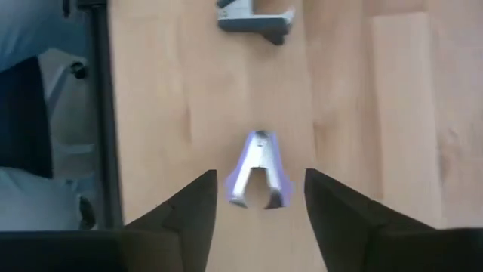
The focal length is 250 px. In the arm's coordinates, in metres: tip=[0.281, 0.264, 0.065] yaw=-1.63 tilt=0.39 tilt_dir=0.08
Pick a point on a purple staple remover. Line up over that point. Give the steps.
Purple staple remover: pixel (260, 154)
Going straight down, the gripper lands at: (259, 166)
Error right in the image ~ 0.001 m
Error up in the image ~ 0.008 m
Image right, in the arm's axes = (cos(yaw), sin(yaw)) = (cos(-1.63), sin(-1.63)) = (-0.059, -0.998)
Image up, in the arm's axes = (-sin(yaw), cos(yaw)) = (0.998, -0.059)
Move = error right * image right + error up * image up = 0.001 * (-0.059, -0.998) + 0.008 * (0.998, -0.059) = (0.008, -0.001) m
Target = tip + move = (0.281, 0.264) + (0.008, -0.001) = (0.289, 0.263) m
Distance to move = sqrt(0.008**2 + (-0.001)**2) = 0.008 m
Already lined up (within 0.02 m)? 0.008 < 0.02, so yes
